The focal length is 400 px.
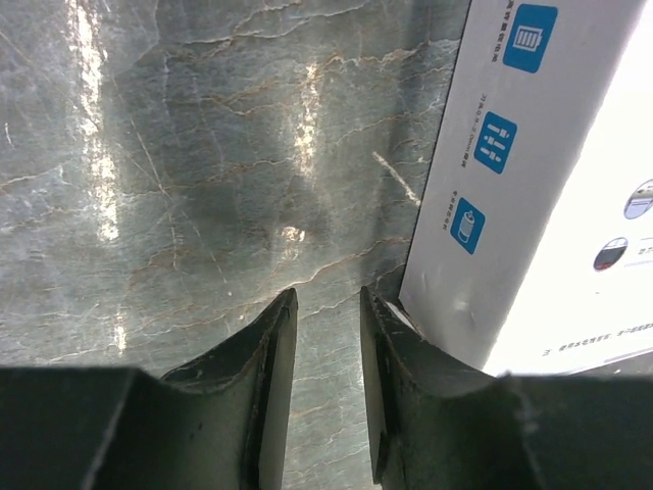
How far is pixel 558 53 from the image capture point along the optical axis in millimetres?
99

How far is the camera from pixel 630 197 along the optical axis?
0.375ft

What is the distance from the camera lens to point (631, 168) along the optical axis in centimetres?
10.7

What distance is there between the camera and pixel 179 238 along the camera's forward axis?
141 mm

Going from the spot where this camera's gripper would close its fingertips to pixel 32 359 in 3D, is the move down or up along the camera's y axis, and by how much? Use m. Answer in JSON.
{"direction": "down", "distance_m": 0.024}

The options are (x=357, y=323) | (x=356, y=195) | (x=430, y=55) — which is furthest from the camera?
(x=357, y=323)

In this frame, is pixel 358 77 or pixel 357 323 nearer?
pixel 358 77

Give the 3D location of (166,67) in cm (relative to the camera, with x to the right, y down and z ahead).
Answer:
(-4.7, -5.0, 11.1)

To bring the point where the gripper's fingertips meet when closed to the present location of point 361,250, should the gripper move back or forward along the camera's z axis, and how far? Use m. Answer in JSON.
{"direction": "forward", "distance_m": 0.024}

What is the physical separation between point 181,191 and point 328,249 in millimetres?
62

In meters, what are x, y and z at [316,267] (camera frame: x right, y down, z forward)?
(-0.007, 0.009, 0.170)

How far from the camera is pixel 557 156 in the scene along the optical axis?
10.2 centimetres

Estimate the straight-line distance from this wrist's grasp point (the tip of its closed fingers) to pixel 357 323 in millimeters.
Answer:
54

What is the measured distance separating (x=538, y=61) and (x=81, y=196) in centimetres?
13.7

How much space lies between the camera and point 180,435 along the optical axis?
4.4 cm

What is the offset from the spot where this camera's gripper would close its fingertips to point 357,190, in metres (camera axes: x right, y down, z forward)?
(0.011, -0.040, 0.006)

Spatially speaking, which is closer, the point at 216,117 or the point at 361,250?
the point at 216,117

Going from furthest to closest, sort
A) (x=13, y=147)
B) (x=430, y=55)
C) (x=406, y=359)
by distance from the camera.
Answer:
1. (x=430, y=55)
2. (x=13, y=147)
3. (x=406, y=359)

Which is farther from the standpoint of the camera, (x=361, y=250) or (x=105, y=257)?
(x=361, y=250)

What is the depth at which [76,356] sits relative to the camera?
0.505 ft

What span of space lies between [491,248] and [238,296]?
99mm

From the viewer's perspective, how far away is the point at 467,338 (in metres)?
0.145

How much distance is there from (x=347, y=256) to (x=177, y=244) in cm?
6.9

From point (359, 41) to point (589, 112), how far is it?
0.069 metres

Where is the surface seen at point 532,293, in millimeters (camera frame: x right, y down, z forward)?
(63, 15, 125)

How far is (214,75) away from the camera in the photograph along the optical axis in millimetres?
117

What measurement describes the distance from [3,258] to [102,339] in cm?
4.6
